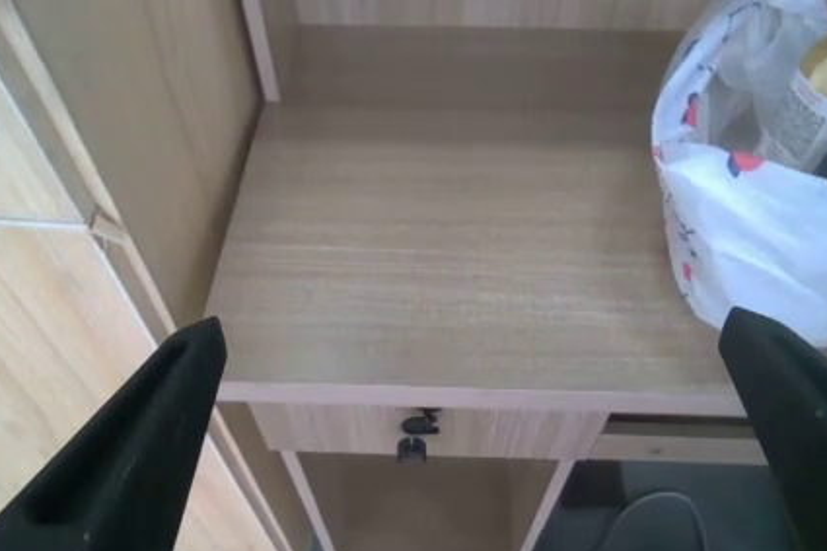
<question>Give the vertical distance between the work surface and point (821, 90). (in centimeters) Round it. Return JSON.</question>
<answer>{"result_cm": 12}</answer>
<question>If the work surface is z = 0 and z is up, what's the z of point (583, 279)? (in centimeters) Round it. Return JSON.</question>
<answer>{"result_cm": 0}</answer>
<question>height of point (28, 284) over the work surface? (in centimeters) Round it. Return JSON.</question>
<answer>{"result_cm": 4}</answer>
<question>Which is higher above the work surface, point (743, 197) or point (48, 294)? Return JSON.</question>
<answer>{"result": "point (743, 197)"}</answer>
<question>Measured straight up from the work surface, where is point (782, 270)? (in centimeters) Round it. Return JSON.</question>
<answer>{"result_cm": 7}</answer>
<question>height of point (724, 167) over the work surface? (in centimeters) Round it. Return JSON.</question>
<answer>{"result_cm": 12}</answer>
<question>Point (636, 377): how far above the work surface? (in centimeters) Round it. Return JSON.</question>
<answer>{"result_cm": 0}</answer>
